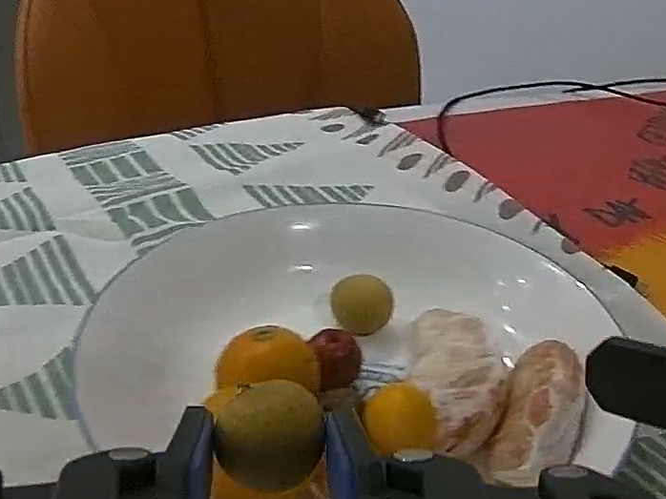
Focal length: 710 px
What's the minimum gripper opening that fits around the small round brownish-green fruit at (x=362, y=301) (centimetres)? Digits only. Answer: 2.7
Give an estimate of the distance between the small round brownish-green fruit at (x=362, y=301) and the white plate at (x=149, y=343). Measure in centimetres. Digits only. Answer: 9.1
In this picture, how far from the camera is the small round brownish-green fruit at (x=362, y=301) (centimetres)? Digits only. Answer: 29.9
